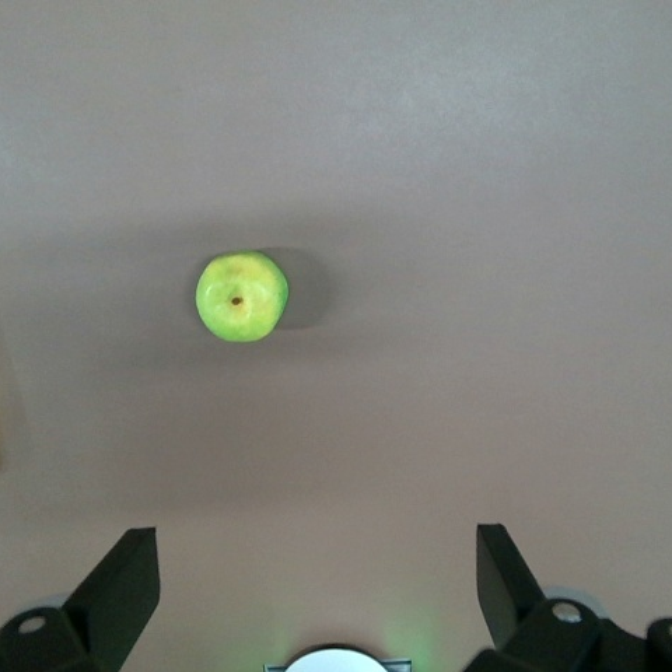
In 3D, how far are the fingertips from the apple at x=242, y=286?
12.7 inches
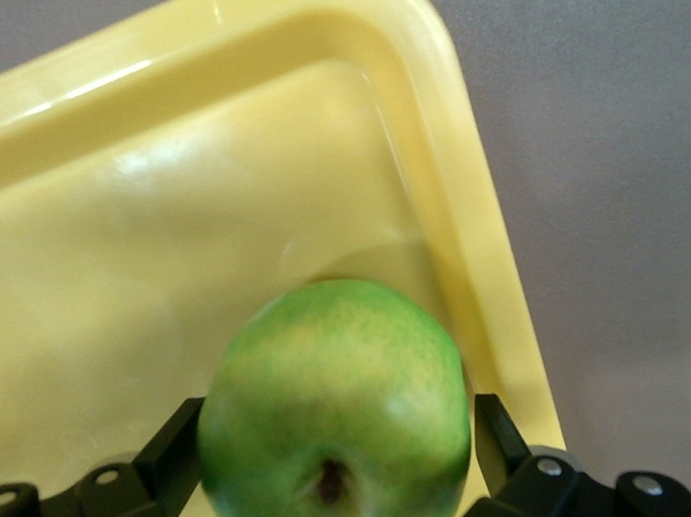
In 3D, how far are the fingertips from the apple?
2.5 inches
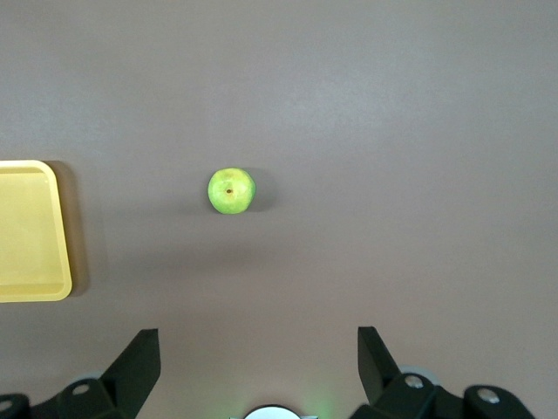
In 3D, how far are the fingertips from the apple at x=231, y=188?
16.0 inches
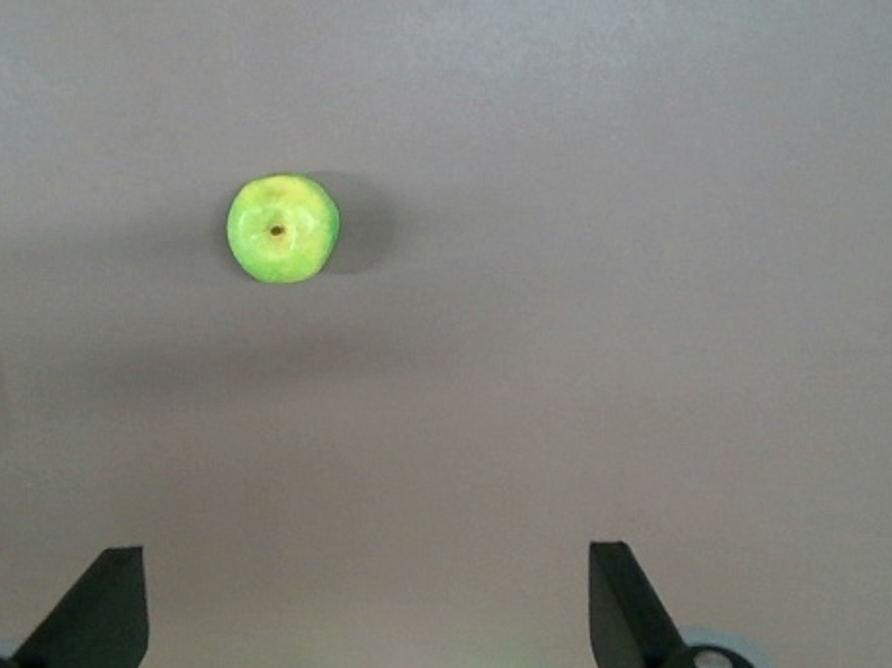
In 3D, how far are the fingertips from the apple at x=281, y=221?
15.1 inches
